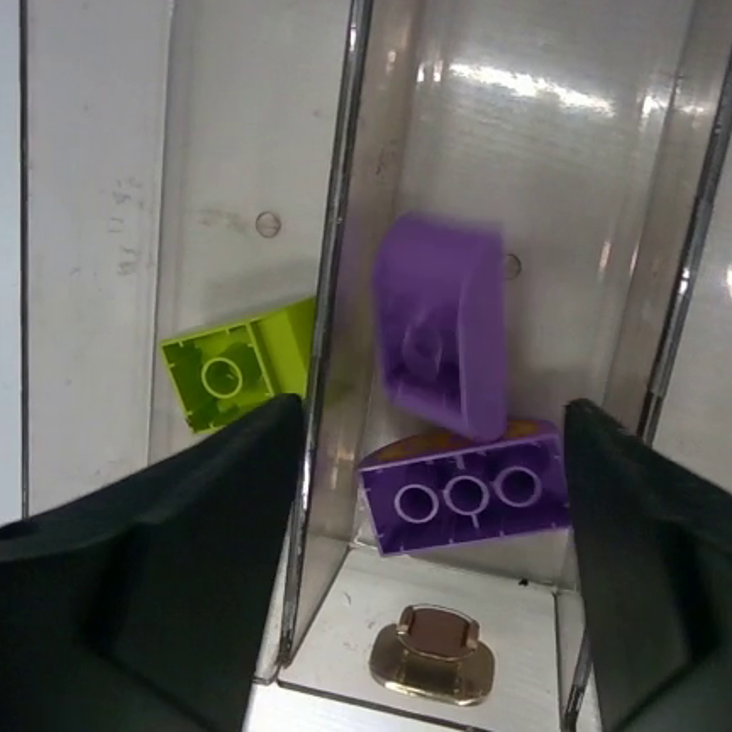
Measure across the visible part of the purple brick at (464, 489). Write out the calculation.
Physical span ≈ 3.3 cm
Opposite edges: (456, 436), (473, 541)
Span in the image = √((473 - 456)² + (541 - 436)²) = 106 px
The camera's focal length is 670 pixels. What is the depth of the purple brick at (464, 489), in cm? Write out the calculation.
Distance = focal length × physical span / span in the image = 670 × 3.3 / 106 = 20.9 cm
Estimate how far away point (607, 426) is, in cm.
12.2
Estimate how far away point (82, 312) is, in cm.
23.0
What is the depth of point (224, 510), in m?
0.101
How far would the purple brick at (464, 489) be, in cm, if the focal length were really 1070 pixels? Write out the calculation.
Distance = focal length × physical span / span in the image = 1070 × 3.3 / 106 = 33.3 cm
